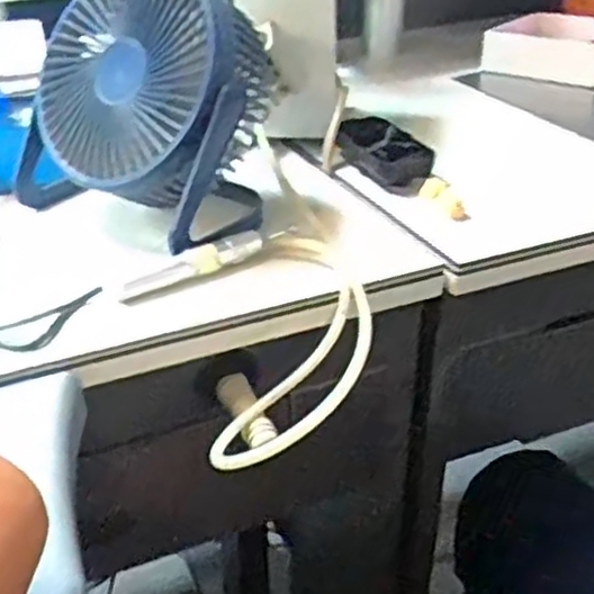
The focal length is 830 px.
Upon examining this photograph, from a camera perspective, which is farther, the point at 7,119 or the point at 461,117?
the point at 461,117

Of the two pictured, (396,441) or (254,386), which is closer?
(254,386)

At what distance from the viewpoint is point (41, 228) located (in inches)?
24.62

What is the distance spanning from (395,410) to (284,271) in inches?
12.08

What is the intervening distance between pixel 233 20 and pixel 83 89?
0.12 m

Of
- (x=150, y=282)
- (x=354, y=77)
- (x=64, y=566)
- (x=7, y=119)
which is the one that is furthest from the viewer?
(x=354, y=77)

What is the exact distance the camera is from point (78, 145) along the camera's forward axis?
59.0 centimetres

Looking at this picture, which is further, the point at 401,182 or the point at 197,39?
the point at 401,182

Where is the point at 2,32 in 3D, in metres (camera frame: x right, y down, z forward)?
(-0.269, -0.242, 0.751)

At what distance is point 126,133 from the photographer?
1.867 feet

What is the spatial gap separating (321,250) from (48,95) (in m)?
0.23

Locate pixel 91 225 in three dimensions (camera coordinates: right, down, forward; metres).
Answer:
(-0.156, -0.054, 0.623)

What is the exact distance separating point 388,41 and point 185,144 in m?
0.57

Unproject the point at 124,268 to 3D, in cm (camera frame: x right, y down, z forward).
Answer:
(-12.3, -2.0, 58.2)

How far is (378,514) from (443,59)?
58.2 centimetres

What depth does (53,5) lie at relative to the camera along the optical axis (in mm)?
768

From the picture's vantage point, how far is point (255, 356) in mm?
559

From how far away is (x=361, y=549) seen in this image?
3.063 feet

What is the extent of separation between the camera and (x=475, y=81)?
96.3 cm

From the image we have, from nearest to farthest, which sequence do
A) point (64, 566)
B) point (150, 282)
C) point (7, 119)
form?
point (64, 566), point (150, 282), point (7, 119)

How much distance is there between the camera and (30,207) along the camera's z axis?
2.128ft

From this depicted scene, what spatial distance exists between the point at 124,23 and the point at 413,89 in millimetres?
418

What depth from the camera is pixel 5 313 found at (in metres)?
0.56
